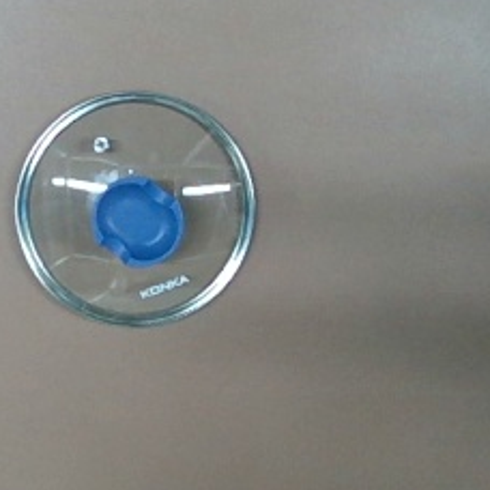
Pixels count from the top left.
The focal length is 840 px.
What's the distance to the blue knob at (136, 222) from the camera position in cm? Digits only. 55.9
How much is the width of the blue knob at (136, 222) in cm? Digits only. 6.2
